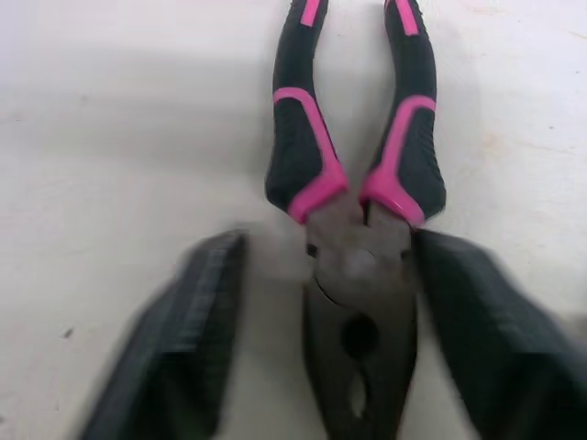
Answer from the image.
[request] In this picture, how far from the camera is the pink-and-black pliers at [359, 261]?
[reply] 3.4 inches
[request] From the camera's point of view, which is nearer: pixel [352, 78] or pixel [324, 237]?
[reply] pixel [324, 237]
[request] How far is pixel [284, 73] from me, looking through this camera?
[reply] 4.4 inches
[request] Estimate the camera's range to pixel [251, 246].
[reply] 4.1 inches
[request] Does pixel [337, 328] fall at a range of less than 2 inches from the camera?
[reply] no
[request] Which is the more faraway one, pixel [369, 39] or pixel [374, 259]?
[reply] pixel [369, 39]
